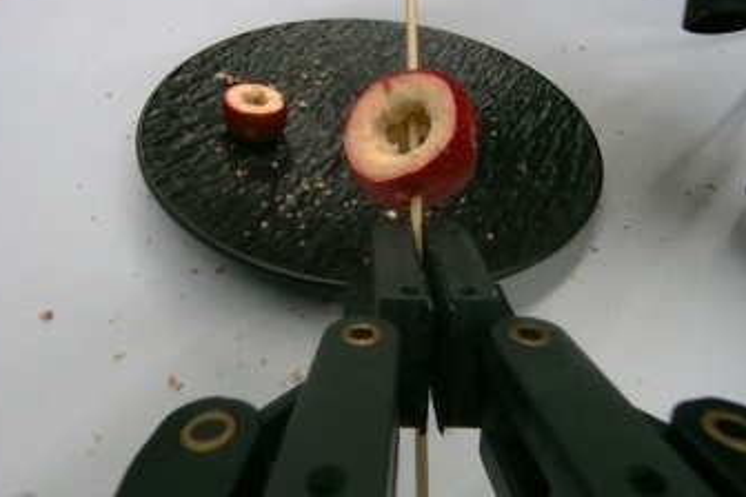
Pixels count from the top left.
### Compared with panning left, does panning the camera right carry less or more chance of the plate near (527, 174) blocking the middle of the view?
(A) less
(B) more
B

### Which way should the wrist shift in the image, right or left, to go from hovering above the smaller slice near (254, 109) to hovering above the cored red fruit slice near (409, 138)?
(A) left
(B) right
B

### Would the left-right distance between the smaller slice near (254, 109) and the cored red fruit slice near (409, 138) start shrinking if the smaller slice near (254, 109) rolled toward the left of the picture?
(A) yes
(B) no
B

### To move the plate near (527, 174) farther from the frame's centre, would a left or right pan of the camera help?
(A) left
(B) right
A

